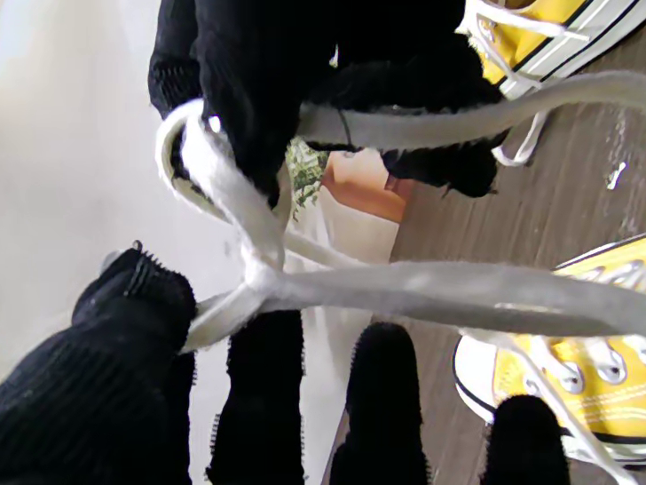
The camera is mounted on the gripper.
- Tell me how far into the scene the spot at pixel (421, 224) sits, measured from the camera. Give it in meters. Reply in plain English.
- The camera sees the spot at pixel (421, 224) at a depth of 0.489 m.
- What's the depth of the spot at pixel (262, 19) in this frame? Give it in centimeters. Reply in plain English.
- The spot at pixel (262, 19) lies at roughly 8.5 cm from the camera.
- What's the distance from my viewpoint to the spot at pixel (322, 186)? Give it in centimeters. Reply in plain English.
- The spot at pixel (322, 186) lies at roughly 58.8 cm from the camera.
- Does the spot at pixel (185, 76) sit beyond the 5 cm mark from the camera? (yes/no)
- yes
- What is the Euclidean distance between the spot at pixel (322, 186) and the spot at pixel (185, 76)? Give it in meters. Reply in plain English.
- In the real scene, the spot at pixel (322, 186) and the spot at pixel (185, 76) are separated by 0.473 m, point to point.
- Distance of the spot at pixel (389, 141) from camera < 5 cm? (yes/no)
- no
